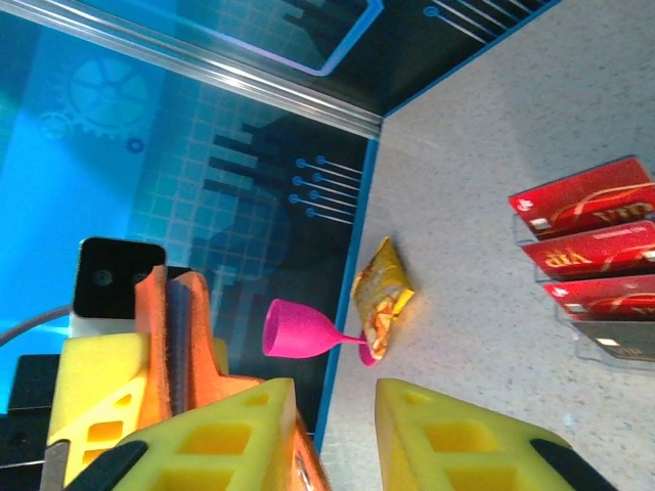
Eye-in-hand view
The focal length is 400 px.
Along the camera's viewing axis, the credit cards at [588, 233] is 241 millimeters out.
The z-distance from the camera to pixel [339, 48] is 636 millimeters.
In the depth comparison of pixel [185, 280] and pixel [24, 130], the closer one is pixel [185, 280].
The 3D distance between pixel [185, 280] and the credit cards at [588, 233] comes to 236 millimeters.
From pixel [72, 219] to pixel [277, 396] it is 707 millimeters.
The camera sees pixel [72, 219] at a depth of 650 millimeters.
Pixel [214, 393] and pixel [339, 48] sit about 638 millimeters from each other.
